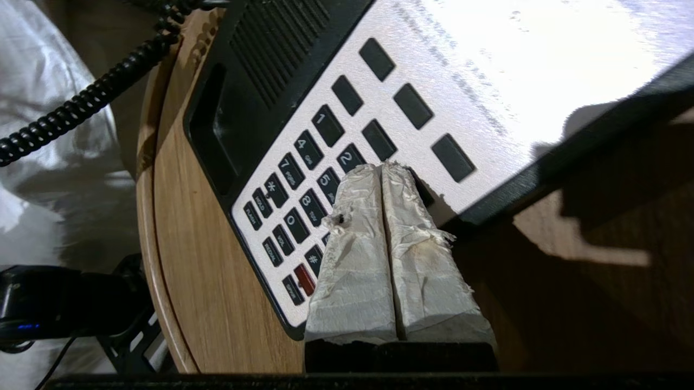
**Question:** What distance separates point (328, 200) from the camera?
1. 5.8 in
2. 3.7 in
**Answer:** 1.

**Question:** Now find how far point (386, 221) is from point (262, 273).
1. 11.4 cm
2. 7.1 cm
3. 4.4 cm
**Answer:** 1.

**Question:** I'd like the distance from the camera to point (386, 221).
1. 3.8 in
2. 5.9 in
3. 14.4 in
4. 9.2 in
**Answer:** 1.

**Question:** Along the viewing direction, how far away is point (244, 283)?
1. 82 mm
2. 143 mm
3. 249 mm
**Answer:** 3.

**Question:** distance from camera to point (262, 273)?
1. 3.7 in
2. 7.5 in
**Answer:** 2.

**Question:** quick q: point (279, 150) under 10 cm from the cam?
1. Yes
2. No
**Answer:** 2.

